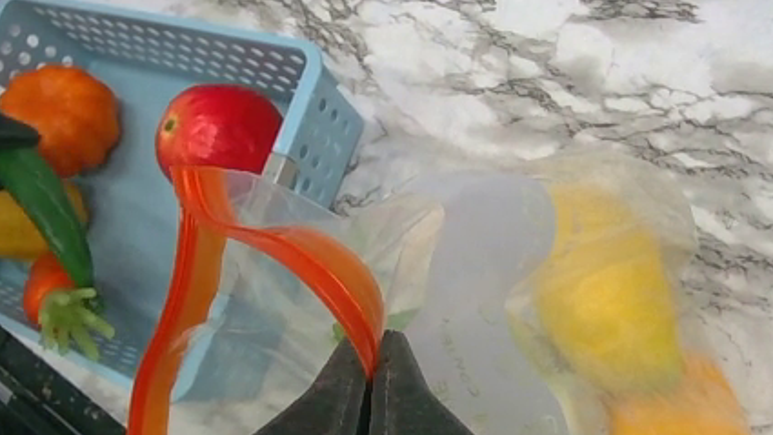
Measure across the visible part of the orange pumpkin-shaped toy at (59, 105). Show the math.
Actual size ~ 7.7 cm
Endpoints: (29, 71), (106, 156)
Size in the image = sqrt((106 - 29)**2 + (156 - 71)**2) = 115 px
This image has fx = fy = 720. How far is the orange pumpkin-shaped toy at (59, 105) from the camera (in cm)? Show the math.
Depth = focal length * actual size / size in the image = 720 * 7.7 / 115 = 48.2 cm
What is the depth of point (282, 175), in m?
0.377
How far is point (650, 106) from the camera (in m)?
0.393
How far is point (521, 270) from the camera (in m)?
0.350
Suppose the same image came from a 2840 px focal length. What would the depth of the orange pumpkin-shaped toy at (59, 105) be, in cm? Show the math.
Depth = focal length * actual size / size in the image = 2840 * 7.7 / 115 = 190.2 cm
